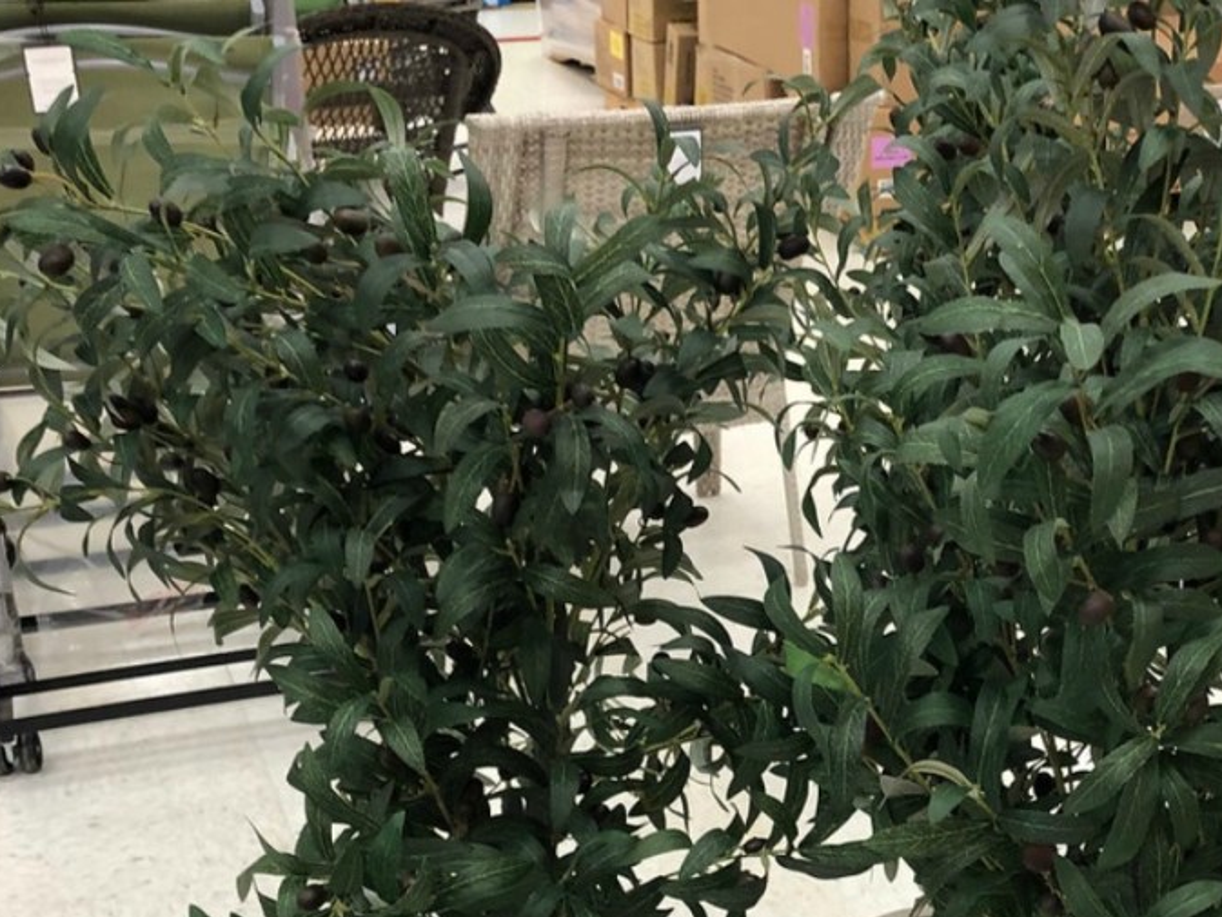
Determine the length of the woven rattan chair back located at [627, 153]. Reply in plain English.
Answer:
The estimate for the length of the woven rattan chair back located at [627, 153] is 0.49 metres.
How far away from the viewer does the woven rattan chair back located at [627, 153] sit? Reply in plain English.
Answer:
The distance from the camera to the woven rattan chair back located at [627, 153] is 3.65 metres.
